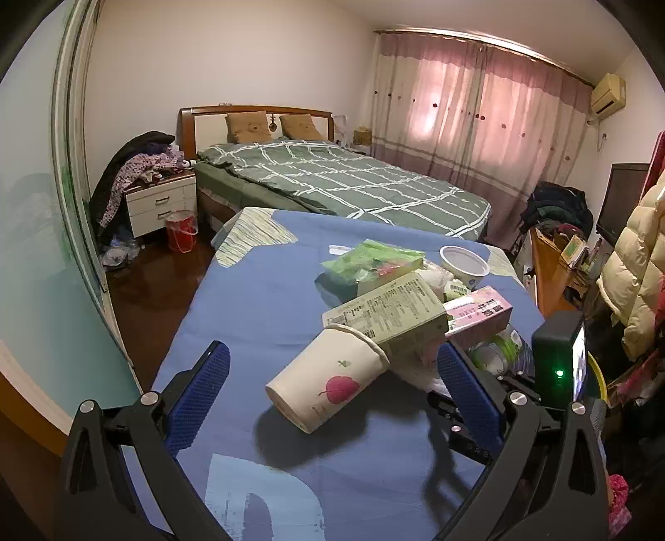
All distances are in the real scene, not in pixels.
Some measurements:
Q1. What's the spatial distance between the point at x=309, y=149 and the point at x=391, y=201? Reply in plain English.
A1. The distance separating the point at x=309, y=149 and the point at x=391, y=201 is roughly 1.37m.

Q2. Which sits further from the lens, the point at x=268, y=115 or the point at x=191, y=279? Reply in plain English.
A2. Of the pair the point at x=191, y=279 and the point at x=268, y=115, the one farther out is the point at x=268, y=115.

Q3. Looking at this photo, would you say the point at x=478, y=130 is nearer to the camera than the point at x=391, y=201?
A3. no

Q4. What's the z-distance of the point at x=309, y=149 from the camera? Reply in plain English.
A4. The z-distance from the camera to the point at x=309, y=149 is 2.32m.

